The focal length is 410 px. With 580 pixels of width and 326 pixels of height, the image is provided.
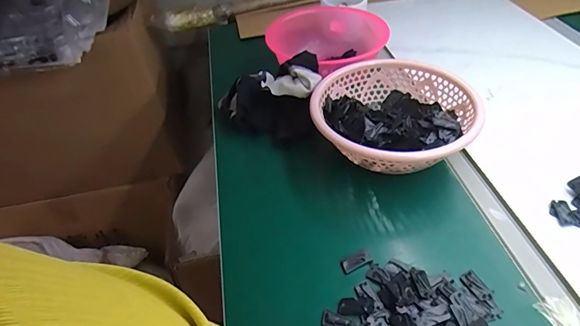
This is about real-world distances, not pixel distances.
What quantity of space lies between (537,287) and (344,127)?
27.2 cm

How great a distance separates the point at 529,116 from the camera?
22.51 inches

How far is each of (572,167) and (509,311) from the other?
221mm

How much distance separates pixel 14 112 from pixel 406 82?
697mm

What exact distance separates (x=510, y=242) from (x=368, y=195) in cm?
16.0

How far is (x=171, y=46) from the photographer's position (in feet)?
3.405

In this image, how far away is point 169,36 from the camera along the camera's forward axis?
0.984 meters

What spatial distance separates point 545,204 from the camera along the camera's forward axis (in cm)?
45.3

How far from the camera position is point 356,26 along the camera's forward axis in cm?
71.4

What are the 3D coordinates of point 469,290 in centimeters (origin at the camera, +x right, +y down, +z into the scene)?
(17.4, 12.4, 39.2)

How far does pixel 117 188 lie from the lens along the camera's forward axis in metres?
1.005

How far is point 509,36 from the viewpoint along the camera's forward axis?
28.85 inches

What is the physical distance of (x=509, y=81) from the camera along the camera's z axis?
64.5 cm

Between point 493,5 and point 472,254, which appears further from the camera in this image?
point 493,5

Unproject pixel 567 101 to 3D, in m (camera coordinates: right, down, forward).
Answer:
(0.415, -0.093, 0.608)

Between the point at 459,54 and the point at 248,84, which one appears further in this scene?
the point at 459,54

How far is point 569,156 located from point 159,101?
735mm

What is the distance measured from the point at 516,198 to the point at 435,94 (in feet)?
0.575

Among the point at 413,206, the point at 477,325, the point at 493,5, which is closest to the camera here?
the point at 477,325

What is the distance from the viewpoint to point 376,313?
0.383 meters

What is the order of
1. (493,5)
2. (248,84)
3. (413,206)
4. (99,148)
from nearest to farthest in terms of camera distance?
(413,206) < (248,84) < (493,5) < (99,148)

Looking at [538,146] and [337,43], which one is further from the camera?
[337,43]

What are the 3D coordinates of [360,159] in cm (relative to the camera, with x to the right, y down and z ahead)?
(8.2, -0.4, 47.3)
